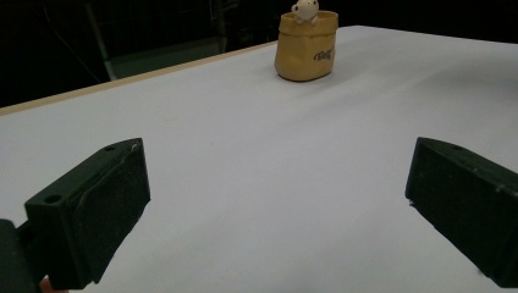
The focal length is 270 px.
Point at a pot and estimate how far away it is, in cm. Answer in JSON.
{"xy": [306, 45], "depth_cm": 33.6}
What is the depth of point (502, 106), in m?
0.283
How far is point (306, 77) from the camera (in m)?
0.358
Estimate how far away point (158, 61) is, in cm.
160.1
